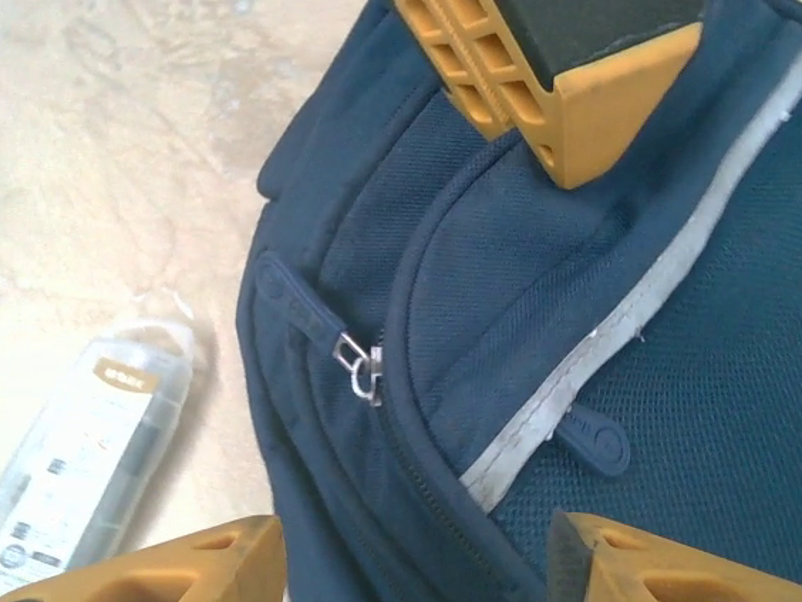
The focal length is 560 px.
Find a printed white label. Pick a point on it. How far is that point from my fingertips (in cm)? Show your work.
Where the fingertips would meet: at (420, 540), depth ≈ 9.4 cm
Printed white label: at (93, 427), depth ≈ 20.0 cm
Ahead = object depth - fingertip depth = 20.0 - 9.4 = 10.6 cm
Right of the fingertips ≈ -11.7 cm
Down from the fingertips ≈ -0.2 cm
Total distance = sqrt(ahead^2 + right^2 + down^2) = sqrt(10.6^2 + (-11.7)^2 + (-0.2)^2) = 15.8 cm
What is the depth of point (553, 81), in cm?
10.4
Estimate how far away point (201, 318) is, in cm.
23.4
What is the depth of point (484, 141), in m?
0.15
